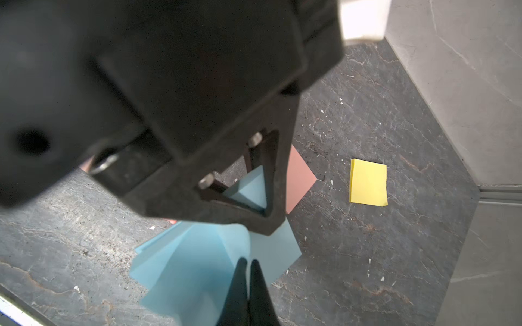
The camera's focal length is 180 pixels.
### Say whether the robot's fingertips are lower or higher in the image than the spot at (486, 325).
higher

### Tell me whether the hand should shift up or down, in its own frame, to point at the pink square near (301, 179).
down

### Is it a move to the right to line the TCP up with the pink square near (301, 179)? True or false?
true

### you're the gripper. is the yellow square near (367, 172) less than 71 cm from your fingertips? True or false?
true

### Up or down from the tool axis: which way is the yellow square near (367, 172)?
down

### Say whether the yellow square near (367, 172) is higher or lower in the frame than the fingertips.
higher

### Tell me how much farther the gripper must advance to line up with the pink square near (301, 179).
19.4 cm

